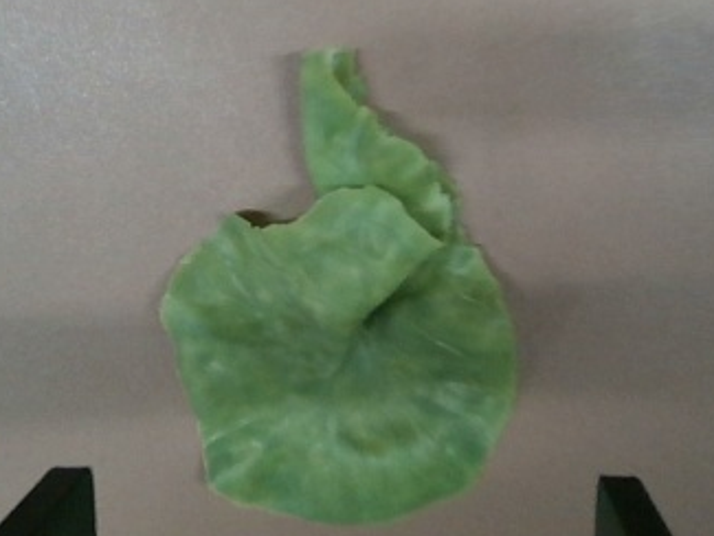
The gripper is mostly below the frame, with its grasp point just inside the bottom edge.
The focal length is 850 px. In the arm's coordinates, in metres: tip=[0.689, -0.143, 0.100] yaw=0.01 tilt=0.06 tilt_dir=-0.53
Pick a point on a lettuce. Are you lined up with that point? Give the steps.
Lettuce: at (337, 394)
Spot straight below the gripper: (351, 358)
Offset right in the picture ≈ -0.005 m
Offset up in the picture ≈ -0.012 m
Picture right, in the arm's axes = (cos(yaw), sin(yaw)) = (cos(0.01), sin(0.01)) = (1.000, 0.010)
Picture up, in the arm's axes = (-sin(yaw), cos(yaw)) = (-0.010, 1.000)
Move = offset right × picture right + offset up × picture up = -0.005 × (1.000, 0.010) + (-0.012) × (-0.010, 1.000) = (-0.005, -0.012) m
Goal = tip + move = (0.689, -0.143) + (-0.005, -0.012) = (0.684, -0.155) m
Distance to move = √((-0.005)² + (-0.012)²) = 0.013 m
Lined up (within 0.02 m)? 0.013 < 0.02, so yes
